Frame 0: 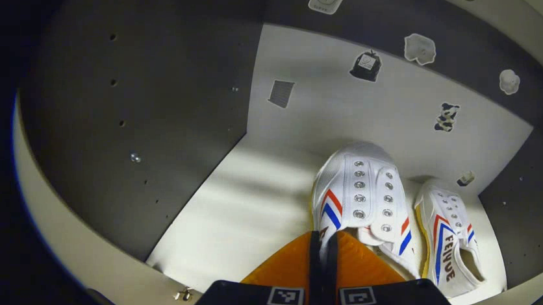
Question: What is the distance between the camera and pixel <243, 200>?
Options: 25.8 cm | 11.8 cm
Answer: 25.8 cm

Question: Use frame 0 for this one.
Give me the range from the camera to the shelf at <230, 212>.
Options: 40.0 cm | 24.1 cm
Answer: 24.1 cm

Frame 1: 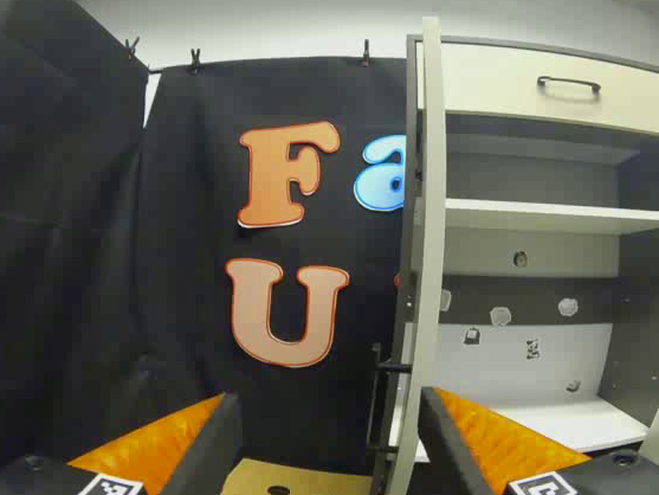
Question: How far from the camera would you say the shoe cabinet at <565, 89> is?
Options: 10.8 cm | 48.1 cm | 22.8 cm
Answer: 48.1 cm

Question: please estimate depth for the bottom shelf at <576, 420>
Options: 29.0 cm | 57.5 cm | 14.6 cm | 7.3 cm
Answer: 57.5 cm

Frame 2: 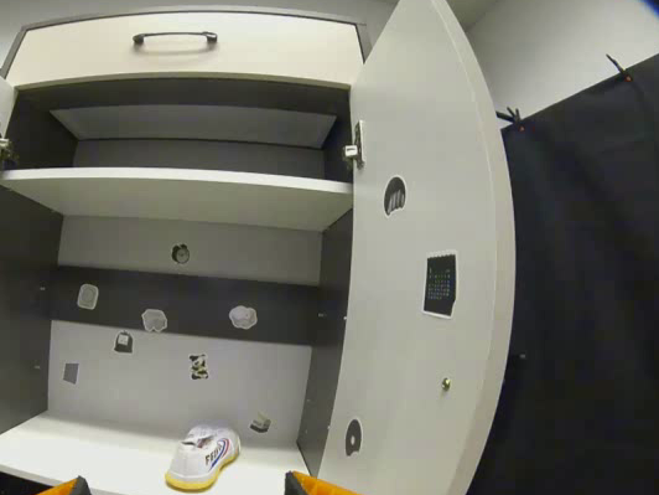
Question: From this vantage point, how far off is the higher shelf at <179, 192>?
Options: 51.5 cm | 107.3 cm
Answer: 51.5 cm

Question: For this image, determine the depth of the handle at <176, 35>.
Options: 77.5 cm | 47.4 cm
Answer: 47.4 cm

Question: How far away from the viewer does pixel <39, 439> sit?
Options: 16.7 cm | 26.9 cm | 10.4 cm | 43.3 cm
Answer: 43.3 cm

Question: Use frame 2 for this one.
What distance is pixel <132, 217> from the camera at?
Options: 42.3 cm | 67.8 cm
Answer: 67.8 cm

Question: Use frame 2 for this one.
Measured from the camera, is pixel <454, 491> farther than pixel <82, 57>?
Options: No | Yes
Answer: No

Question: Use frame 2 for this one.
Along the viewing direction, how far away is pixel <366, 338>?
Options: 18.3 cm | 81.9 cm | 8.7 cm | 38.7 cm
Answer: 38.7 cm

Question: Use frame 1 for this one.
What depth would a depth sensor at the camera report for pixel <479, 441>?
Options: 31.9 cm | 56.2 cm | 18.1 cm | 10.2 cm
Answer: 10.2 cm

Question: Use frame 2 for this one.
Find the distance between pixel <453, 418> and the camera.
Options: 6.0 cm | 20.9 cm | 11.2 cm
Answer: 20.9 cm

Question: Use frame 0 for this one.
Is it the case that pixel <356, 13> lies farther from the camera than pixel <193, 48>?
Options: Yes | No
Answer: Yes

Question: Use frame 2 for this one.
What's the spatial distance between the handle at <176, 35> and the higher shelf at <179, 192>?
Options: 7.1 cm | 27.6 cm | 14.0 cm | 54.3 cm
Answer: 27.6 cm

